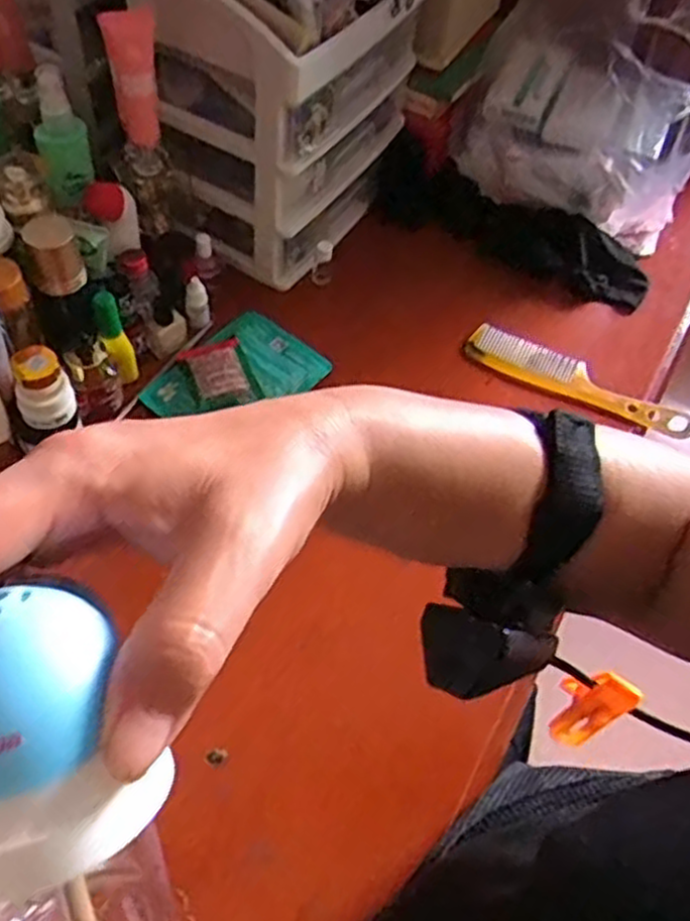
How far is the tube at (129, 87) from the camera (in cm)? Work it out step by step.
Opposite edges: (122, 10), (154, 149)
Physical size ≈ 11.0 cm
Size in pixels = √((154 - 122)² + (149 - 10)²) = 143 px
Focal length ≈ 770 px
Depth = focal length × physical size / size in pixels = 770 × 11.0 / 143 = 59.2 cm
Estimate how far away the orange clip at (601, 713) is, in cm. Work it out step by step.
Opposite edges: (552, 738), (633, 684)
Physical size ≈ 4.9 cm
Size in pixels = √((633 - 552)² + (738 - 684)²) = 97 px
Depth = focal length × physical size / size in pixels = 770 × 4.9 / 97 = 38.9 cm
